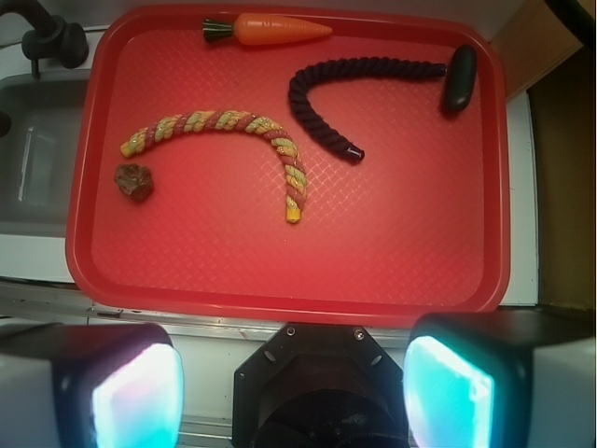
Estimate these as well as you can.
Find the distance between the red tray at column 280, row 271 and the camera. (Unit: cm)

~28.7 cm

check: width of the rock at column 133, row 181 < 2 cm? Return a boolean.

false

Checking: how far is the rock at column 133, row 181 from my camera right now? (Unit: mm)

~271 mm

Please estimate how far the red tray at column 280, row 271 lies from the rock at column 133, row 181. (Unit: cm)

~15.5 cm

